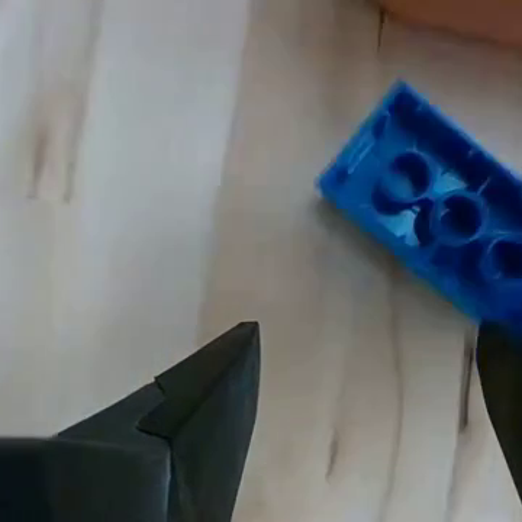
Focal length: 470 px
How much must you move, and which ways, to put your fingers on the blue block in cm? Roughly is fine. 3 cm right, 2 cm up and 2 cm forward
